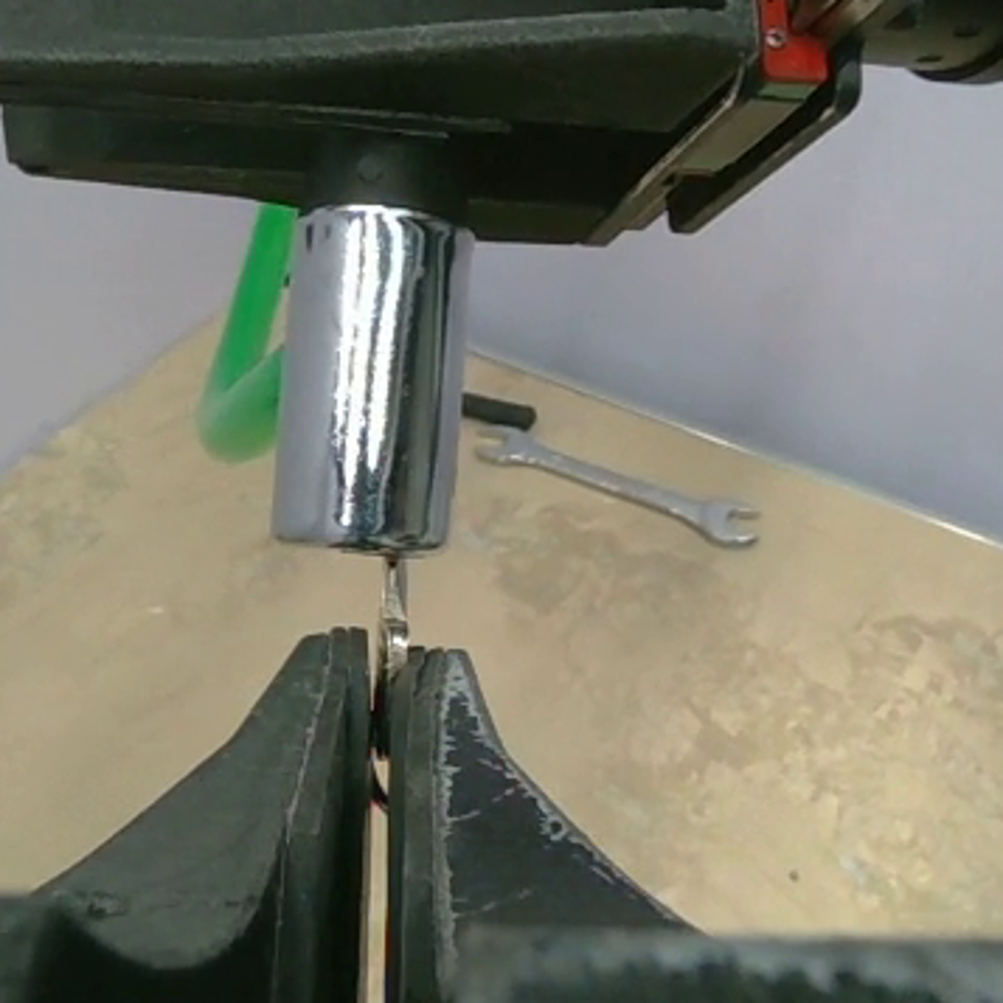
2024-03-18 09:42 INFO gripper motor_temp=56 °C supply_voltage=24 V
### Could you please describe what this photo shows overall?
Two dark gripper jaws hold a thin metal piece above a mottled tan surface, just below a shiny chrome part attached to a dark tool body. Behind them are an open-ended wrench, a short dark rod and a bent green tube, with pale greyish walls in the background.

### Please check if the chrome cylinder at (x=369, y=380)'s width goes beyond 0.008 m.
Yes

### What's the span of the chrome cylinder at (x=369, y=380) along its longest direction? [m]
0.039

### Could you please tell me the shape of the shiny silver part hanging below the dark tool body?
A cylinder.

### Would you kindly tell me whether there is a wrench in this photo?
Yes, there is a wrench lying on the surface.

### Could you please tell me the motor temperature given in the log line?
The motor temperature in the log is 56 °C.

